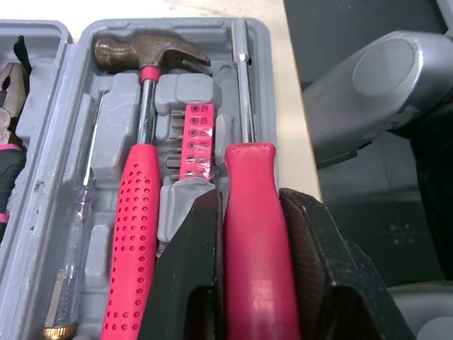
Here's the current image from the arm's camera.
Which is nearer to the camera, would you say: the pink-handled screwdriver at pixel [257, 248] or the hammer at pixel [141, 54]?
The pink-handled screwdriver.
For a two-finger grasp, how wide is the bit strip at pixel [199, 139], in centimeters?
1.6 centimeters.
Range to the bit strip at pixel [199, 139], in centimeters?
14.7 centimeters.
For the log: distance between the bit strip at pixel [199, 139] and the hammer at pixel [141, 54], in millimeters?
68 millimeters.
